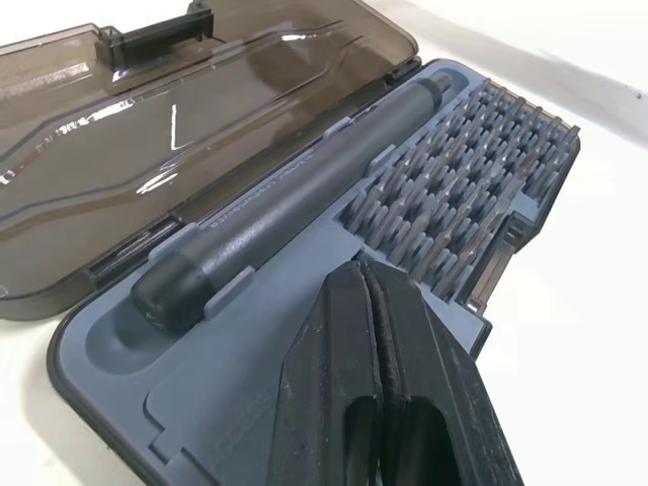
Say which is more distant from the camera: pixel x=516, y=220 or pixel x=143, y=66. pixel x=143, y=66
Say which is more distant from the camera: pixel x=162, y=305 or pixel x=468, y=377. pixel x=162, y=305
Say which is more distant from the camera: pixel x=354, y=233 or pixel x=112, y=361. pixel x=354, y=233
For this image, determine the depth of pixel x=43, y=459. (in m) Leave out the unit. 0.081
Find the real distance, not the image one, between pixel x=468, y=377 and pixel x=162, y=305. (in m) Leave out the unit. 0.065
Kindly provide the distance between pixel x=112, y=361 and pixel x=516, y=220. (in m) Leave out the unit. 0.125
